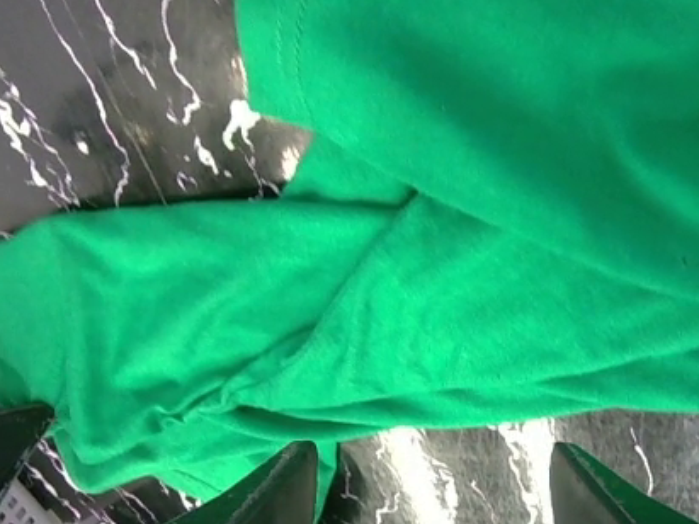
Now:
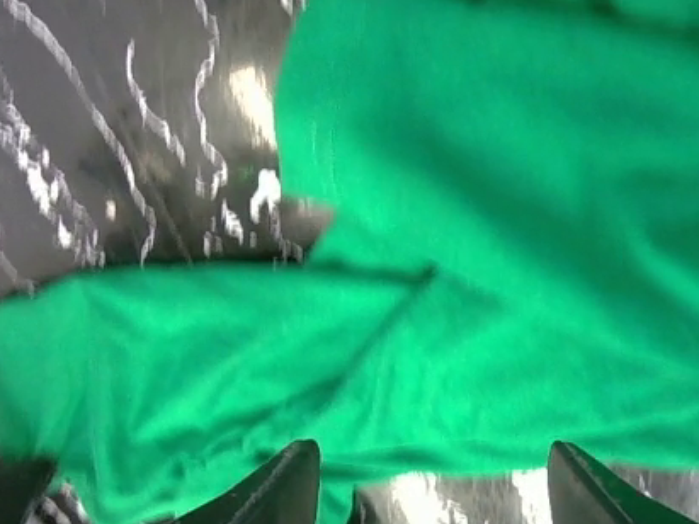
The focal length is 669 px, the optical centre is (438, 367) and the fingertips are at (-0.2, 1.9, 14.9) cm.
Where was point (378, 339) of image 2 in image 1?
[355, 274]
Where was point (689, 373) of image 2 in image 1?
[679, 300]
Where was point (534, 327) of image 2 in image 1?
[515, 254]
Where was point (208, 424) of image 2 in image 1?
[186, 375]
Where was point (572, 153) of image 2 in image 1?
[551, 48]
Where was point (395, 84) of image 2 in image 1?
out of view
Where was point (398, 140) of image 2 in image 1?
[367, 40]
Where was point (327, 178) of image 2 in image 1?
[295, 94]
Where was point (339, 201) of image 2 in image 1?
[309, 121]
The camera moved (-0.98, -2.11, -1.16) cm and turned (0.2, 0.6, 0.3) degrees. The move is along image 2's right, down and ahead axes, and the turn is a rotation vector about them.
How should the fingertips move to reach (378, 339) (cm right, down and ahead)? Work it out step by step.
In image 1: (355, 274)
Lens distortion: small
With the camera's turn undone = (355, 274) rotated by (-0.2, -0.6, -0.3) degrees = (347, 277)
Disparity in y = 277 - 339 = -62 px
Pixels from centre = 277 - 367 = -90 px
Depth = (focal length * move down - pixels from centre * move ahead) / disparity = (669 * (-2.11) - (-90) * (-1.16)) / (-62) = (-1411.59 - 104.4) / (-62) = -1515.99 / (-62) = 24.5 cm
Right of the camera = (x - centre x) * depth / focal length = (378 - 438) * 24.5 / 669 = -2.2 cm
Down from the camera = (y - centre y) * depth / focal length = (339 - 367) * 24.5 / 669 = -1.0 cm
From the fingertips = (right, down, depth) - fingertips = (-2.2, -1.0, 24.5) - (-0.2, 1.9, 14.9) = (-2.0, -2.9, 9.6) cm
Between the fingers? no
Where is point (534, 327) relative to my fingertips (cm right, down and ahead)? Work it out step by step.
In image 1: (515, 254)
Lens distortion: small
With the camera's turn undone = (515, 254) rotated by (-0.2, -0.6, -0.3) degrees = (507, 256)
Disparity in y = 256 - 327 = -71 px
Pixels from centre = 256 - 367 = -111 px
Depth = (focal length * move down - pixels from centre * move ahead) / disparity = (669 * (-2.11) - (-111) * (-1.16)) / (-71) = (-1411.59 - 128.76) / (-71) = -1540.35 / (-71) = 21.7 cm
Right of the camera = (x - centre x) * depth / focal length = (534 - 438) * 21.7 / 669 = 3.1 cm
Down from the camera = (y - centre y) * depth / focal length = (327 - 367) * 21.7 / 669 = -1.3 cm
From the fingertips = (right, down, depth) - fingertips = (3.1, -1.3, 21.7) - (-0.2, 1.9, 14.9) = (3.3, -3.2, 6.8) cm
Between the fingers? no
